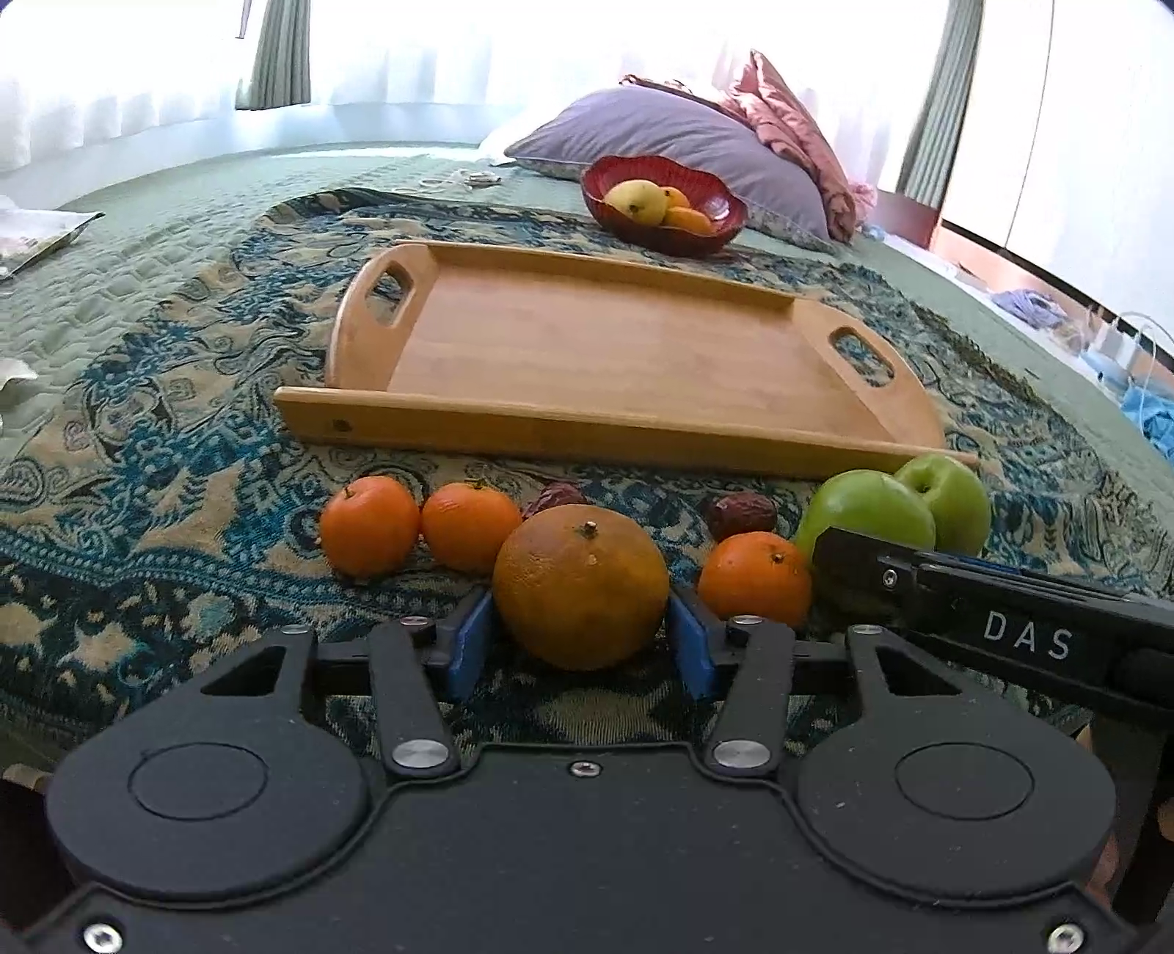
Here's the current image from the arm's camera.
Prompt: Is the larger orange located at (x=580, y=577) more than 80 millimeters wide, edge to edge?
Response: nope

Prompt: How far does the wooden tray lie from the point of view of this shot in mm? Reply in plain English.
Response: Relative to the camera, the wooden tray sits at a depth of 307 millimeters.

Prompt: Say the depth of the patterned blanket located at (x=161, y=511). Report lengths in mm. Reply in plain English.
Response: The estimated depth of the patterned blanket from the camera is 167 millimeters.

Prompt: Checking: how far is the larger orange located at (x=580, y=577) from my camera right now in mm? Reply in plain English.
Response: The larger orange located at (x=580, y=577) appears at a camera distance of 129 millimeters.

